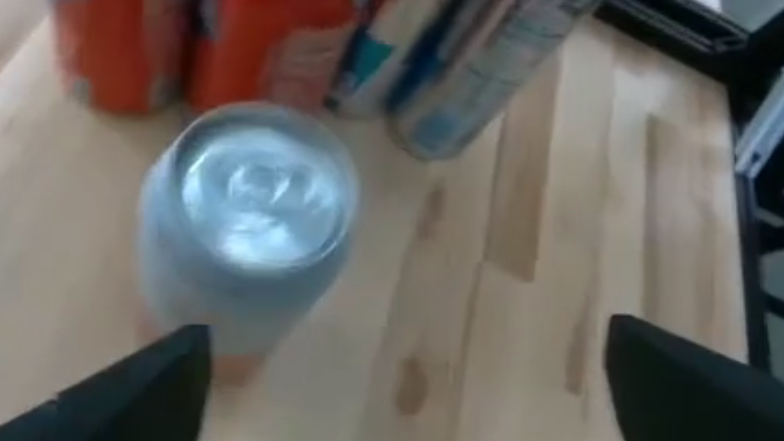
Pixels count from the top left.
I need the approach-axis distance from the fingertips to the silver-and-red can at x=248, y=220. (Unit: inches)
Approximately 2.7 in.
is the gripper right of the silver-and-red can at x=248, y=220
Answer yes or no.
Yes.
